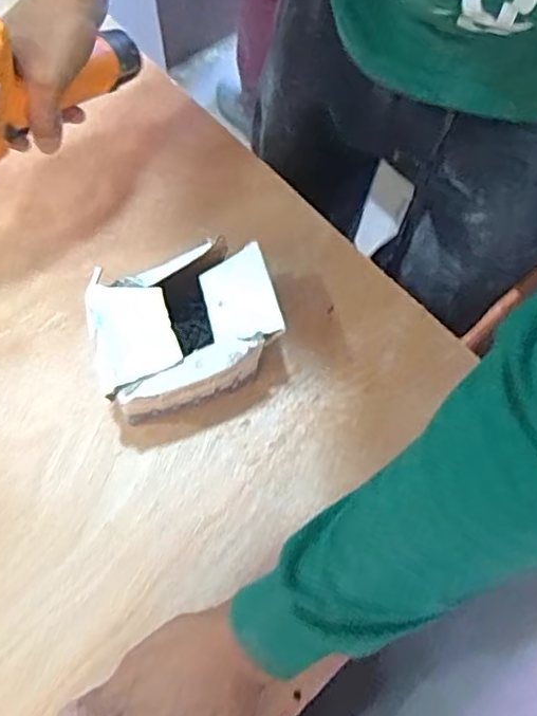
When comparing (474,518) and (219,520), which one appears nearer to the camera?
(474,518)

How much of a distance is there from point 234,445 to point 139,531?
0.345ft

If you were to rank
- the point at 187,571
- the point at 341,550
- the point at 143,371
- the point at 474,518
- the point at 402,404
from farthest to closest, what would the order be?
the point at 402,404
the point at 187,571
the point at 143,371
the point at 341,550
the point at 474,518

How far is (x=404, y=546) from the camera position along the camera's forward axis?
380 millimetres

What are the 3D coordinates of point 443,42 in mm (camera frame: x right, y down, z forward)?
(138, -247, 498)

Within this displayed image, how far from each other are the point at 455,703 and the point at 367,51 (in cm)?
56.8

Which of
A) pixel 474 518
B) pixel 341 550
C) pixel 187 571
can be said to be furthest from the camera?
pixel 187 571

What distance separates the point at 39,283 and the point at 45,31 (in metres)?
0.242

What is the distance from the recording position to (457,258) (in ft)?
2.150

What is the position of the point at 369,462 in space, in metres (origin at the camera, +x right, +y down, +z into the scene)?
(0.086, 0.089, 0.581)

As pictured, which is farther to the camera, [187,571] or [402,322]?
[402,322]

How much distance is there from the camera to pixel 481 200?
0.588m

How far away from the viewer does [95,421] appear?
57.2 centimetres

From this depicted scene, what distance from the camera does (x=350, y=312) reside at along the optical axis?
0.622 metres

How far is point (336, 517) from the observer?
0.423 meters

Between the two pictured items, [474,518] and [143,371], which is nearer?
[474,518]

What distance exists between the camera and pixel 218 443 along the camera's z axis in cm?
57.5

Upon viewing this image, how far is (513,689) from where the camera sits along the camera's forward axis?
55.4 cm

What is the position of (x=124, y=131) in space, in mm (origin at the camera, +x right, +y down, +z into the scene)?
(-153, -240, 661)

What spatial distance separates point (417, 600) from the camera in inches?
14.89

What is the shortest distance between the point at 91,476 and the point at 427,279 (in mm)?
400

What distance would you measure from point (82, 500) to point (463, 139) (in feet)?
1.487

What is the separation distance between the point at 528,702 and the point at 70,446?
0.406 m
